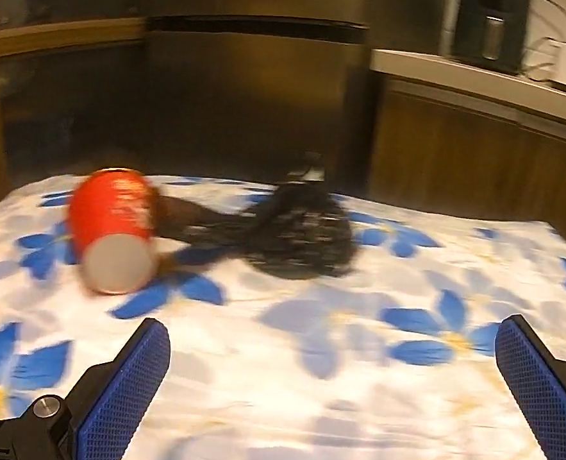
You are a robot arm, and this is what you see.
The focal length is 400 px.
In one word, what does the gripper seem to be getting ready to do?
Grasping
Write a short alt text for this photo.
An open gripper faces a tabletop with a red cylindrical container and a blurry black item on it.
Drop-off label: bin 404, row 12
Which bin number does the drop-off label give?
Bin 404
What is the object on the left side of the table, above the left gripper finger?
A red cylindrical container
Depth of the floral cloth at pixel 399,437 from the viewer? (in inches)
7.1
